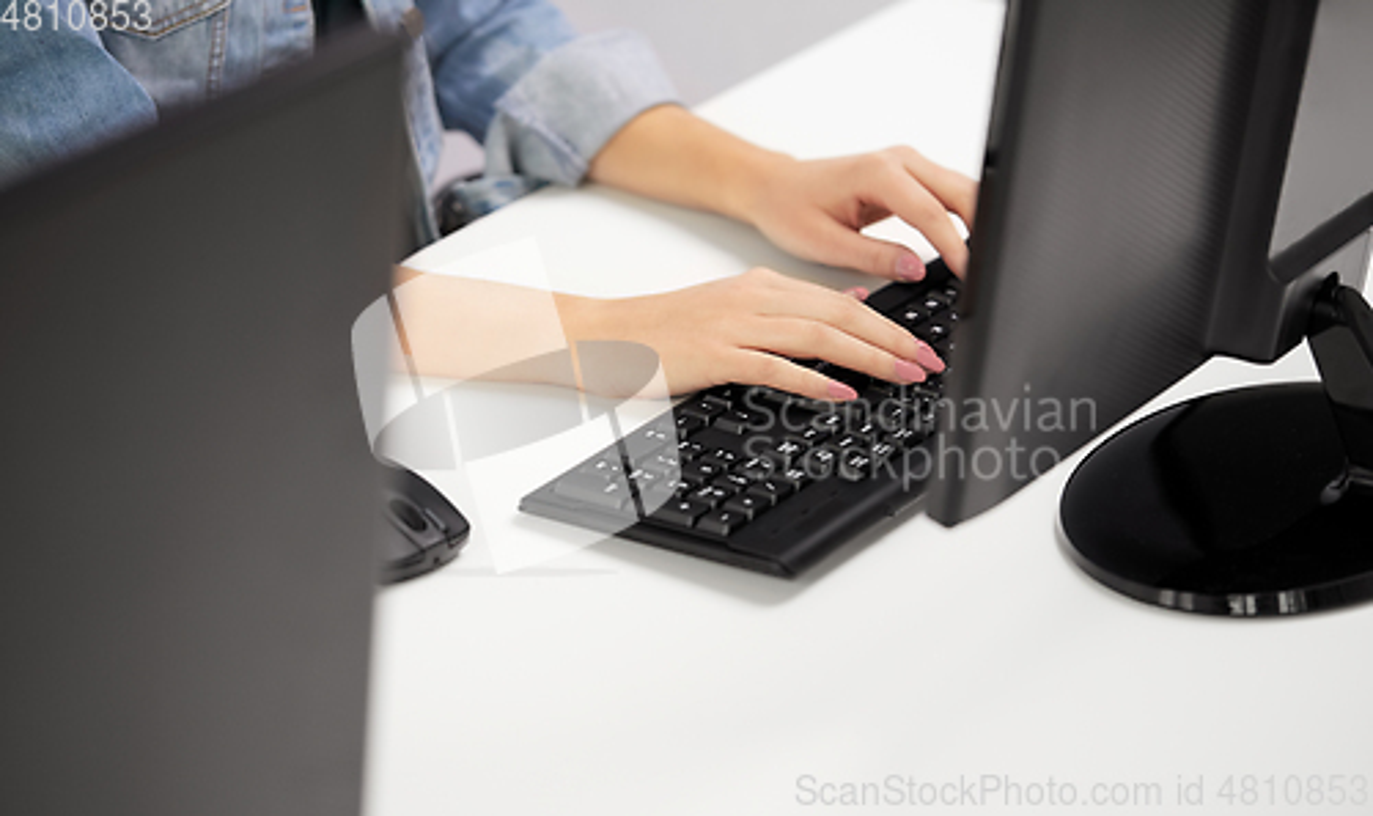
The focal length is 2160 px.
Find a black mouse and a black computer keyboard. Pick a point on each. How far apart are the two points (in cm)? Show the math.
Black mouse: pixel (416, 526), depth ≈ 99.9 cm
Black computer keyboard: pixel (772, 460), depth ≈ 100.9 cm
Offset across the image ≈ 16.8 cm
Depth offset = 100.9 − 99.9 = 1.0 cm
Distance = √(offset across the image² + depth offset²) = √(16.8² + 1.0²) = 16.8 cm
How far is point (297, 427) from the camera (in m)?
0.654
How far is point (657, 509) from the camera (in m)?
0.990
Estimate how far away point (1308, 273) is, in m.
0.985
